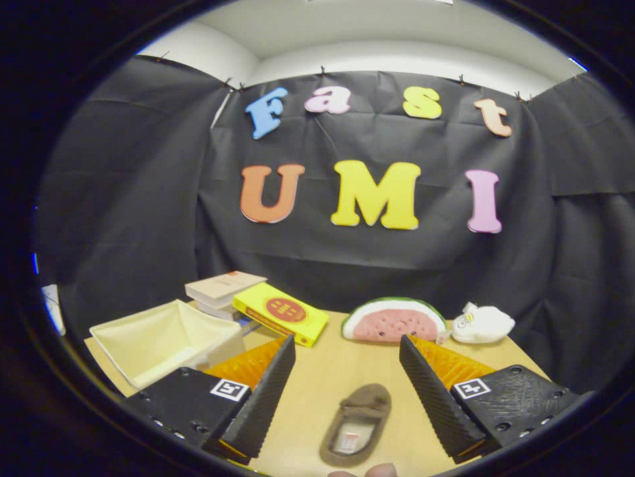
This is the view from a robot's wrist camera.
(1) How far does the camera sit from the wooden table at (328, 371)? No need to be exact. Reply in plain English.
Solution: Depth: 40 cm.
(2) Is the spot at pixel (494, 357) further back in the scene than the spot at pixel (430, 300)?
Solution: Nope
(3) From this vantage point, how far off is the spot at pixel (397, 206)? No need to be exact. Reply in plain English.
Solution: About 80 cm.
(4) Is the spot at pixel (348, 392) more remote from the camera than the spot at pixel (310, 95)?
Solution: Nope
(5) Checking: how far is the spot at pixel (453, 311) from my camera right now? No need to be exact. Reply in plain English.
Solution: 74 cm or so.
